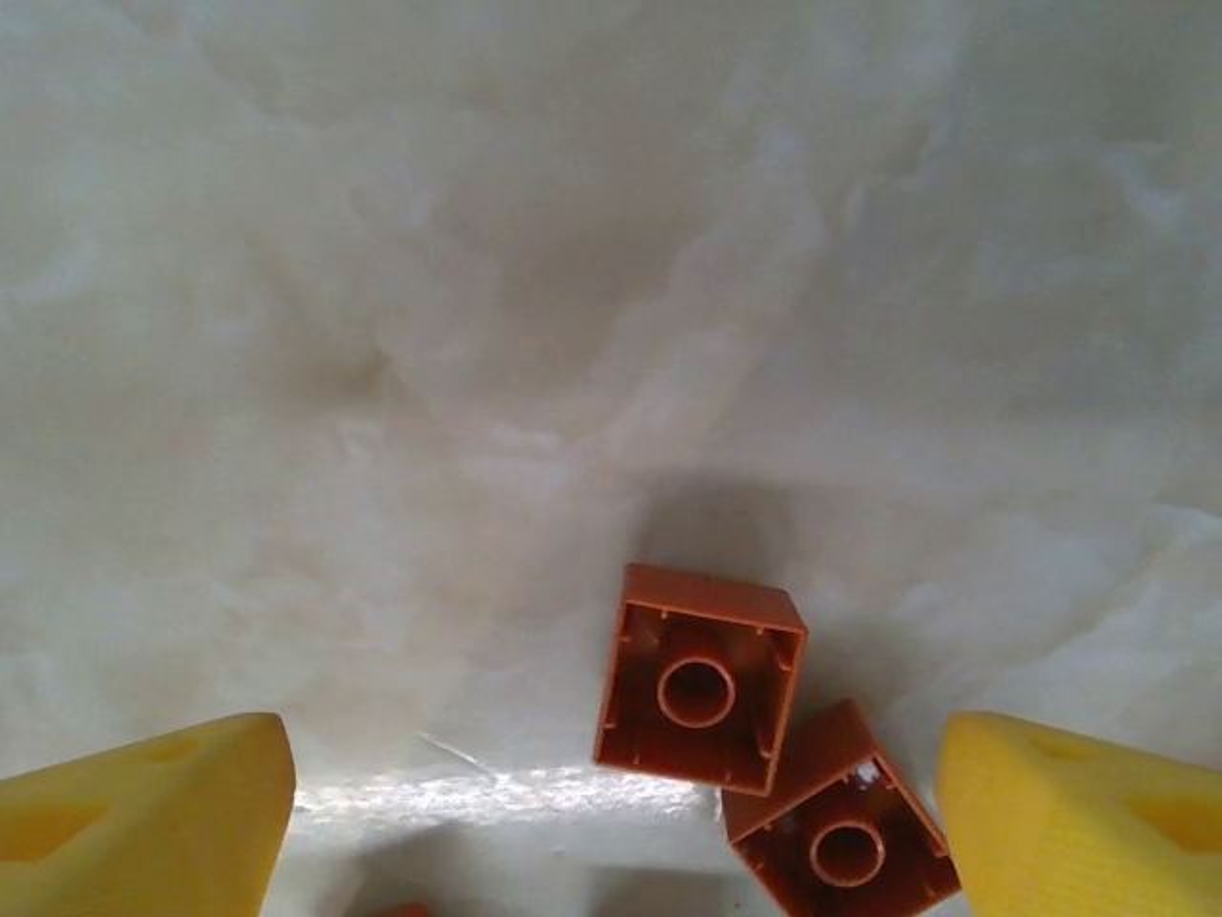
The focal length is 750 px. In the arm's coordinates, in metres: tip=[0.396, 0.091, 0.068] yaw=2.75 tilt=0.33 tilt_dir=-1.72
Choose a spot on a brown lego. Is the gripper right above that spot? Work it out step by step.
Brown lego: at (707, 654)
Where the gripper would land: (633, 628)
Offset right in the picture ≈ 0.012 m
Offset up in the picture ≈ -0.001 m
Picture right, in the arm's axes = (cos(yaw), sin(yaw)) = (cos(2.75), sin(2.75)) = (-0.924, 0.382)
Picture up, in the arm's axes = (-sin(yaw), cos(yaw)) = (-0.382, -0.924)
Move = offset right × picture right + offset up × picture up = 0.012 × (-0.924, 0.382) + (-0.001) × (-0.382, -0.924) = (-0.011, 0.006) m
Goal = tip + move = (0.396, 0.091) + (-0.011, 0.006) = (0.385, 0.097) m
Length of the move = √((-0.011)² + 0.006²) = 0.013 m
Lined up (within 0.02 m)? 0.013 < 0.02, so yes
